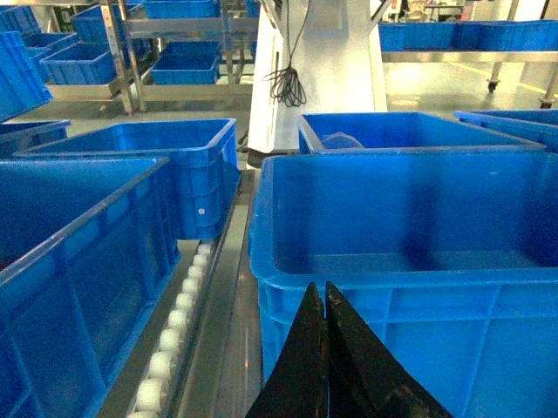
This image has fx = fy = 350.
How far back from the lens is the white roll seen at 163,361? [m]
Estimated at 0.374 m.
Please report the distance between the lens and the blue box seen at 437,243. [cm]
I'd say 55.0 cm.
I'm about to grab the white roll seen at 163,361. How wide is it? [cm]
Around 2.7 cm across.
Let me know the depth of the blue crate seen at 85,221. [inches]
Looks like 11.7 in.
